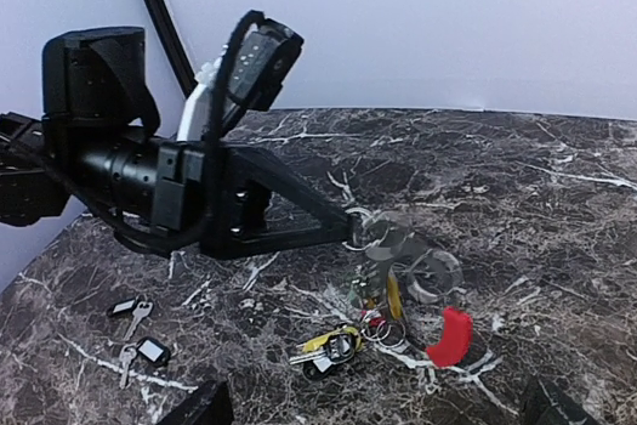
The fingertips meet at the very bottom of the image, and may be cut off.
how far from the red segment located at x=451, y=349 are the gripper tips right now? 189 mm
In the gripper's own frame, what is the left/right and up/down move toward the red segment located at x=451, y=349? 52 mm right, 123 mm down
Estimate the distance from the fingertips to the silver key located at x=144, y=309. 391 mm
